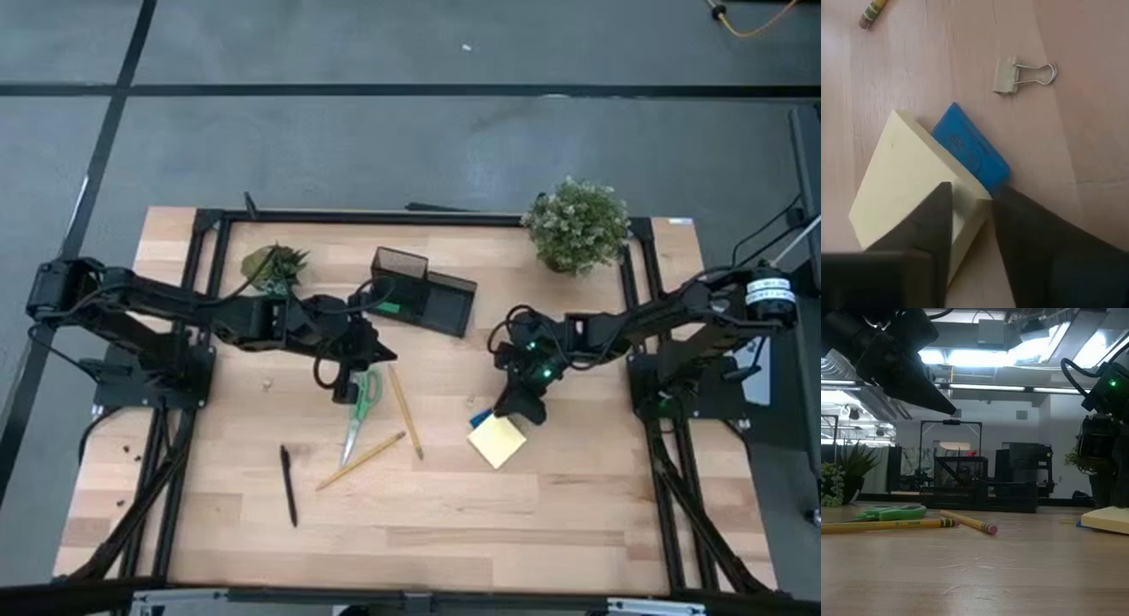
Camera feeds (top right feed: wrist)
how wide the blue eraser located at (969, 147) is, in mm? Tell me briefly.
I'd estimate 15 mm.
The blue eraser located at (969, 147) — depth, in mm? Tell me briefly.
The camera is 122 mm from the blue eraser located at (969, 147).
